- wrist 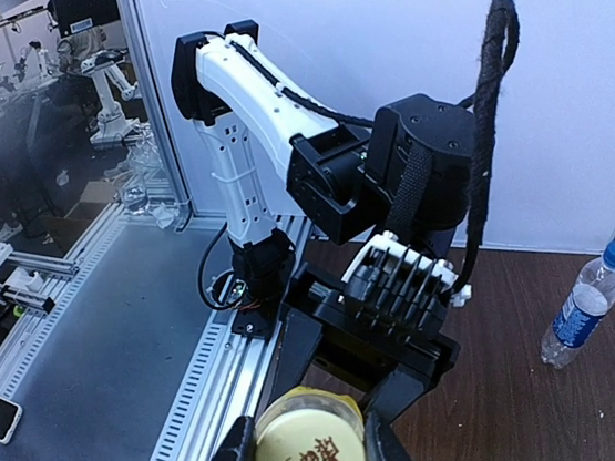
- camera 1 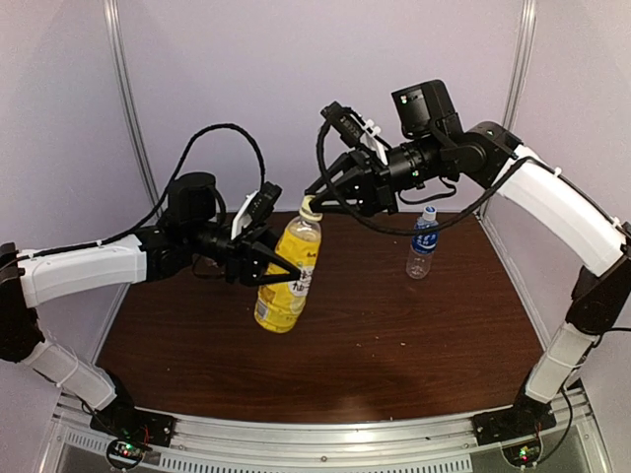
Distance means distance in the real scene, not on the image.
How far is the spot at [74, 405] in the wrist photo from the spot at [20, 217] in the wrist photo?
262.8cm
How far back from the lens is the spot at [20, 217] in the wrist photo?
233.0cm
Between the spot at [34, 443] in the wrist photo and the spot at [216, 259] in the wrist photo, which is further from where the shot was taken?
The spot at [216, 259] in the wrist photo
